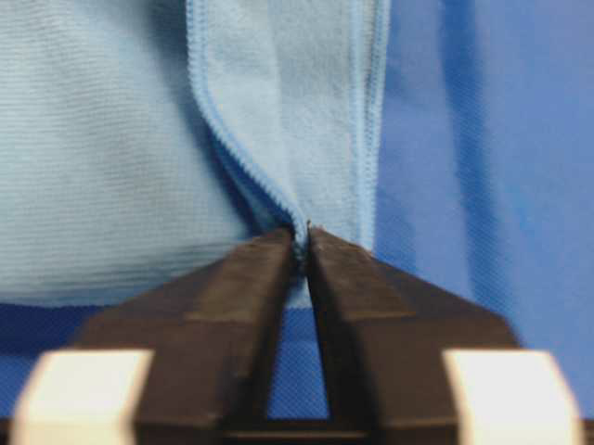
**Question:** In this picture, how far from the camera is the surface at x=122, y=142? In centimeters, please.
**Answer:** Approximately 17.7 cm.

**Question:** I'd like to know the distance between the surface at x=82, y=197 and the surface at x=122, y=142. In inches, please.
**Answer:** It comes to 0.8 in.

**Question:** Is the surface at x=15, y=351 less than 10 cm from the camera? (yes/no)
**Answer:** no

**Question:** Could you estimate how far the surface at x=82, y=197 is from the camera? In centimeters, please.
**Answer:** I'd estimate 17.6 cm.

